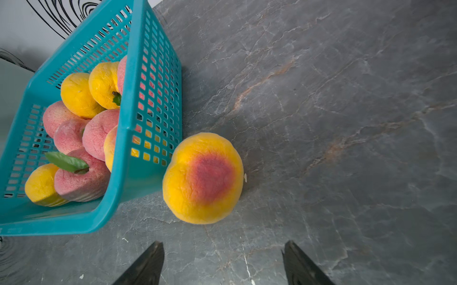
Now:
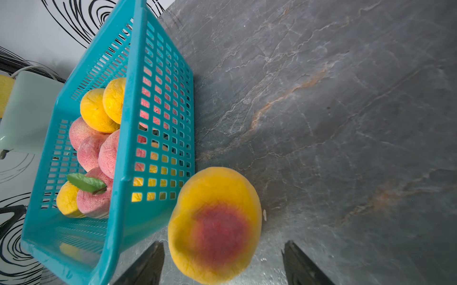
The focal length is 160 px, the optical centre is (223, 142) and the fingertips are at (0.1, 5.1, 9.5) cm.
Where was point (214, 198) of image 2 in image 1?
[206, 149]
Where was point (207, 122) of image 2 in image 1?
[194, 106]
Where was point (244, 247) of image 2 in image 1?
[230, 187]
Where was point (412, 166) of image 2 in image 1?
[350, 126]
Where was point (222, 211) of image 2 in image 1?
[213, 158]
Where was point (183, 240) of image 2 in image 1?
[179, 182]
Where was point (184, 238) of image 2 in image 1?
[180, 181]
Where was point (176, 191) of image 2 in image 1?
[166, 159]
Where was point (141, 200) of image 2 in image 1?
[138, 157]
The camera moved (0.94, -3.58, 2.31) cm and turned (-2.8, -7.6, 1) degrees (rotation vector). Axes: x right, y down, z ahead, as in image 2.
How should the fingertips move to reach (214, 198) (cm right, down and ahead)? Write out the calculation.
Match in image 1: (206, 149)
Lens distortion: small
Without the rotation = (206, 149) rotated by (2.8, 7.6, -1) degrees = (227, 141)
Shift in y = 141 - 198 = -57 px
Pixels from centre = 141 - 142 = -1 px
Depth = (focal length * move down - pixels from centre * move ahead) / shift = (160 * (-3.58) - (-1) * 2.31) / (-57) = (-572.8 - (-2.31)) / (-57) = -570.49 / (-57) = 10.0 cm
Right of the camera: about -0.6 cm
Down from the camera: about 3.3 cm
Offset = (right, down, depth) - fingertips = (-0.6, 3.3, 10.0) - (0.1, 5.1, 9.5) = (-0.7, -1.8, 0.5) cm
Between the fingers? maybe
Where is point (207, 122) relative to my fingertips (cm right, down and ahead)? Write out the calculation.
Match in image 1: (194, 106)
Lens distortion: small
Without the rotation = (194, 106) rotated by (2.8, 7.6, -1) degrees = (215, 99)
Shift in y = 99 - 122 = -23 px
Pixels from centre = 99 - 142 = -43 px
Depth = (focal length * move down - pixels from centre * move ahead) / shift = (160 * (-3.58) - (-43) * 2.31) / (-23) = (-572.8 - (-99.33)) / (-23) = -473.47 / (-23) = 20.6 cm
Right of the camera: about -2.1 cm
Down from the camera: about -2.3 cm
Offset = (right, down, depth) - fingertips = (-2.1, -2.3, 20.6) - (0.1, 5.1, 9.5) = (-2.2, -7.4, 11.1) cm
Between the fingers? no
